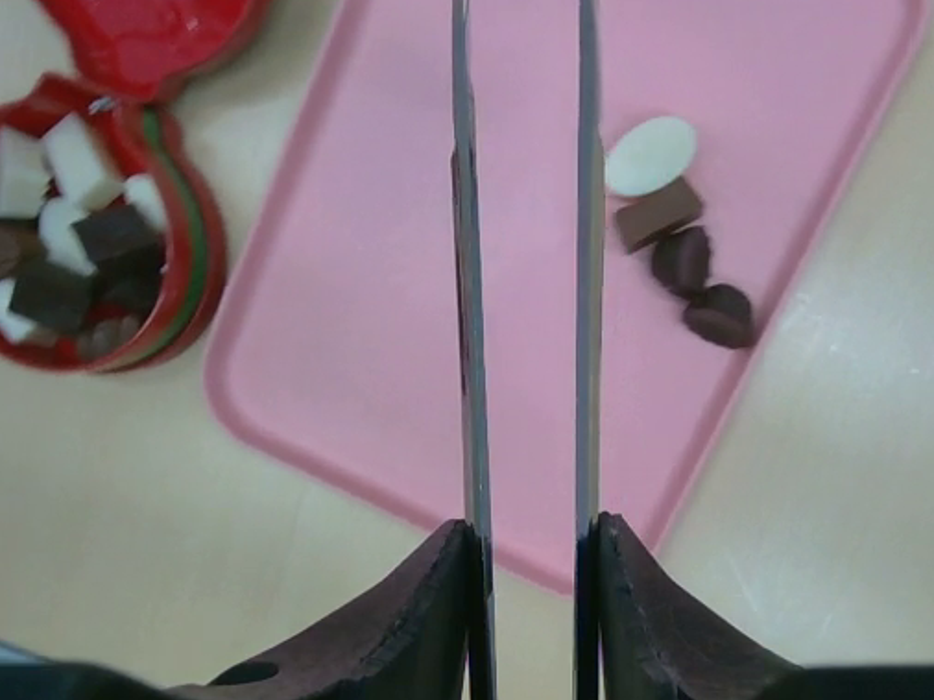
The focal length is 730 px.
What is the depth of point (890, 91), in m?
0.296
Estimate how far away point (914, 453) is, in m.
0.319
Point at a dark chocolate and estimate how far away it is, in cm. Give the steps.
Location: (674, 207)
Endpoints: (620, 233), (697, 194)
Span in the image = sqrt((697 - 620)^2 + (233 - 194)^2) = 86 px
Actual span ≈ 3.4 cm
Distance from the camera = focal length * actual span / span in the image = 730 * 3.4 / 86 = 28.9 cm
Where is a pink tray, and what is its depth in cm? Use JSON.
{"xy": [333, 355], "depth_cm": 32.9}
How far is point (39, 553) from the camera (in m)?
0.356
